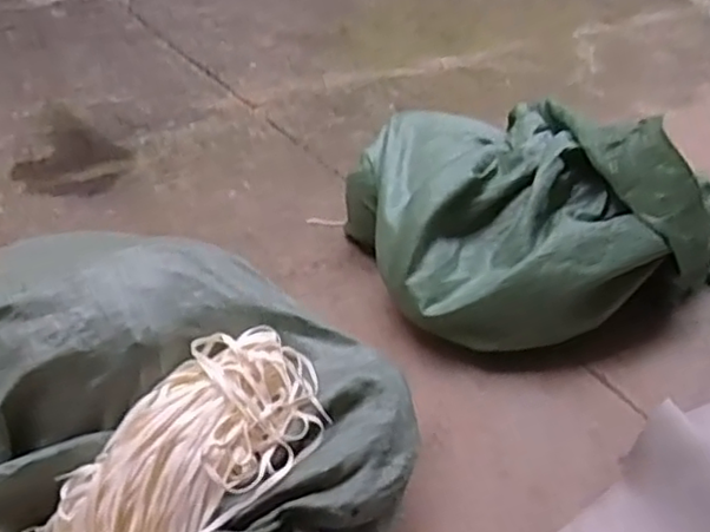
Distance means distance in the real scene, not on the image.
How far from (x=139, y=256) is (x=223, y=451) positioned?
25.9 centimetres

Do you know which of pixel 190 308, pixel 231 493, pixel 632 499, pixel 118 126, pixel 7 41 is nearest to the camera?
pixel 231 493

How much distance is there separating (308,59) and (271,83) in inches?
10.14

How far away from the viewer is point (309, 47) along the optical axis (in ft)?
8.462

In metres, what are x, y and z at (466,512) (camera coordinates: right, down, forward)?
(0.168, 0.371, 1.077)

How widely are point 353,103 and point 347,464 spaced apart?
1543mm

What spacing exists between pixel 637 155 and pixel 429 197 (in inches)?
15.02

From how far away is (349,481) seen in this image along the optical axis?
0.885 meters

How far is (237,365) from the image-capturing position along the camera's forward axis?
2.938ft

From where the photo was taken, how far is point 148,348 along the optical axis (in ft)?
2.920

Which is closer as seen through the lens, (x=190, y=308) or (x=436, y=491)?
(x=190, y=308)

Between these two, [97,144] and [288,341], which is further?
[97,144]

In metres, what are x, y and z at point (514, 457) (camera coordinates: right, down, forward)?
(0.257, 0.306, 1.152)

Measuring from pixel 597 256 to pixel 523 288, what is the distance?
0.155 meters

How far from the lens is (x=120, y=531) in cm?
82.3

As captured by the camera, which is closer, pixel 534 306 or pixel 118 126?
pixel 534 306

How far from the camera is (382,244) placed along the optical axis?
1360 millimetres

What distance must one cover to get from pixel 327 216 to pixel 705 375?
866 millimetres

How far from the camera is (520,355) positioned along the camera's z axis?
52.96 inches

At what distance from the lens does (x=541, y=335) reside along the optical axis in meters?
1.281

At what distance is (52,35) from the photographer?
2430 mm

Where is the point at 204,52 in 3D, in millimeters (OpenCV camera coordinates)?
(-472, -668, 2494)

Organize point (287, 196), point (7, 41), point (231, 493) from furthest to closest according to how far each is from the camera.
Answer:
1. point (7, 41)
2. point (287, 196)
3. point (231, 493)
